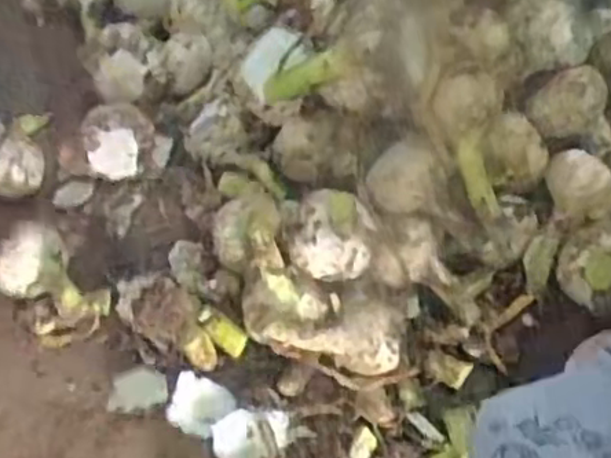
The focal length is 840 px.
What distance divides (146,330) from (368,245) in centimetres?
13.7

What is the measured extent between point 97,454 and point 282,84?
0.782 feet

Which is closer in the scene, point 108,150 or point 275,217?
point 275,217

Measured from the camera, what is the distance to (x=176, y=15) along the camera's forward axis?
59.9cm

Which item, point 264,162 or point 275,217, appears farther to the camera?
point 264,162

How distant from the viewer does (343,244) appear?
463 mm

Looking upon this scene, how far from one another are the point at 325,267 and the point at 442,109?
0.364 feet

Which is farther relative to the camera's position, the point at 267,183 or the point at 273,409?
the point at 267,183

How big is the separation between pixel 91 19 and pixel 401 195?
0.284 meters

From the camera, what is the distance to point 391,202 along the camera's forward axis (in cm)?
47.8

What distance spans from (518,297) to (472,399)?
71mm

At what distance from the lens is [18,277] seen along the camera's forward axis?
49.2 cm

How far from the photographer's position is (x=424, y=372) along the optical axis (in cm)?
48.3

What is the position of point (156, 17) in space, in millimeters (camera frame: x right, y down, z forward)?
(-110, -156, 619)

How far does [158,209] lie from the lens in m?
0.556

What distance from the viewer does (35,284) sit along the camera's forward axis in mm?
490

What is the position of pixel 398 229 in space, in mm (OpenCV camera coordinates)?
(54, 0, 486)

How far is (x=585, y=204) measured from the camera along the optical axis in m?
0.499

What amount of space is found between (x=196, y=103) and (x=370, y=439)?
255 millimetres

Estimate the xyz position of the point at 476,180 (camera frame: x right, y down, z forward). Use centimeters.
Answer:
(9.6, -2.7, 46.6)

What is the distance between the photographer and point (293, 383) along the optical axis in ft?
1.546
